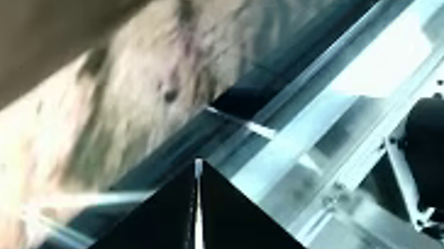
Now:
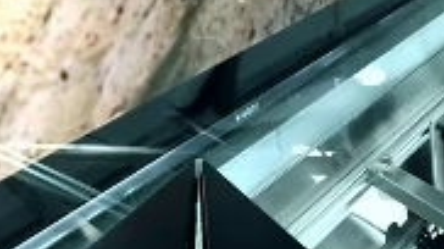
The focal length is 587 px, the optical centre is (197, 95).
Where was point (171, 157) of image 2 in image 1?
hidden
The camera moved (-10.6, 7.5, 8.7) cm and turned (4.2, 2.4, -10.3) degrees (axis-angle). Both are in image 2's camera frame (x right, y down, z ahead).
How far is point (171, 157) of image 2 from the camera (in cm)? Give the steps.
Same point in image 1: hidden, so can't triangulate
Depth by eye ≈ 45.0 cm
